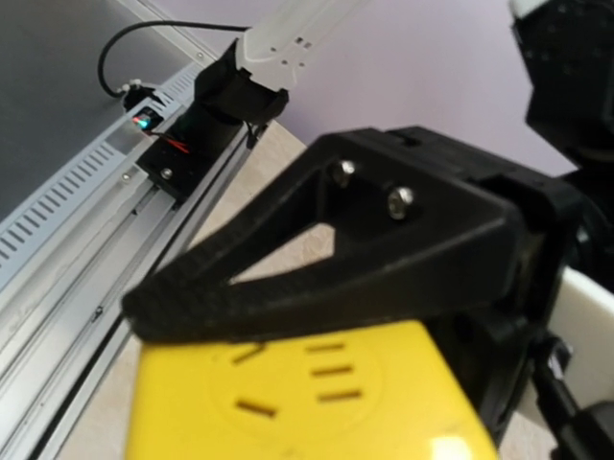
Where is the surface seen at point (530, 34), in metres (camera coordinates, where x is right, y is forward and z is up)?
(0.099, 0.193, 0.085)

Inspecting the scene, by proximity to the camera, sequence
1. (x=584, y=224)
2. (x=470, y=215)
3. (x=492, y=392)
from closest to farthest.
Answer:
(x=470, y=215) < (x=492, y=392) < (x=584, y=224)

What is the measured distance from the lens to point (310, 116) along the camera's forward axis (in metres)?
0.780

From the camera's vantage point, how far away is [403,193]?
0.357ft

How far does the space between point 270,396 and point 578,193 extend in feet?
0.289

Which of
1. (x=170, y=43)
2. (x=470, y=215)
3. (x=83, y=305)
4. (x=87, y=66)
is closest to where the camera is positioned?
(x=470, y=215)

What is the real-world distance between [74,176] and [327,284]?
17.04 inches

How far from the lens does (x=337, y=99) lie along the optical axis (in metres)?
0.752

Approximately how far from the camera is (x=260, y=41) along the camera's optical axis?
0.455 metres

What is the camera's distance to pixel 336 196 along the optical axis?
12.9 centimetres

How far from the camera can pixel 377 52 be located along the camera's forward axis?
2.277 ft

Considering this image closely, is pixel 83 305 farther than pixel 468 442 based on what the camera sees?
Yes

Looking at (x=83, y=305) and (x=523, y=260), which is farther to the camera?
(x=83, y=305)

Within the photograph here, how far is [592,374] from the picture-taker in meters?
0.112

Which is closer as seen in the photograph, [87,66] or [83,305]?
[83,305]

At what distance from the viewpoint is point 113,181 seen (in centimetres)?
48.2

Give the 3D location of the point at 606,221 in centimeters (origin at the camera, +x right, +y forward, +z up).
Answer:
(11.0, 15.9, 0.3)

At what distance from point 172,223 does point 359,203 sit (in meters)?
0.409

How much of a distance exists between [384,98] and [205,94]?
323 mm

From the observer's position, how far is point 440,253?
91mm

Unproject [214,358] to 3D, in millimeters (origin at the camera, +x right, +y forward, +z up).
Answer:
(-15, 83, -22)

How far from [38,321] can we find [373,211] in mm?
336

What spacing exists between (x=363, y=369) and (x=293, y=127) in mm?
743
